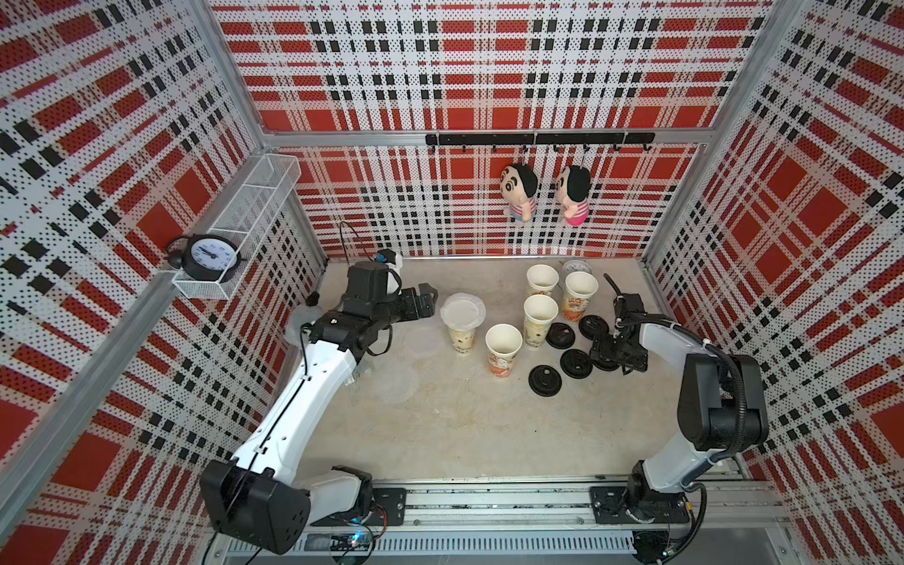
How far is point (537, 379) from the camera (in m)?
0.922
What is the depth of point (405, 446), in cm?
83.7
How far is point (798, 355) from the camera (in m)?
0.707
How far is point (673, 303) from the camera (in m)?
1.145
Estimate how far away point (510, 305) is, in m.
1.122
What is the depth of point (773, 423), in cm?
76.7
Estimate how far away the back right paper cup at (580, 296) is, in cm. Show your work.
True size ~ 15.2 cm
Endpoints: (577, 321), (583, 271)
Size in the image = sqrt((583 - 577)**2 + (321 - 271)**2) = 50 px
Focal length ~ 340 px
Distance from the camera = focal length * true size / size in the image = 340 * 15.2 / 50 = 103.4 cm
